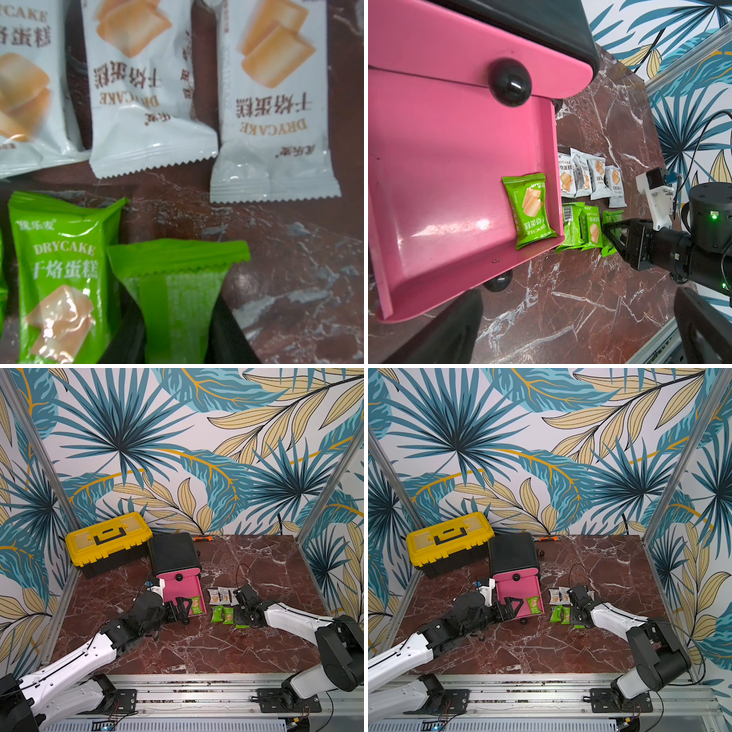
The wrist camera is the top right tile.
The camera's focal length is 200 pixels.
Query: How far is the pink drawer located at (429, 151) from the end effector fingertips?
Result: About 174 mm.
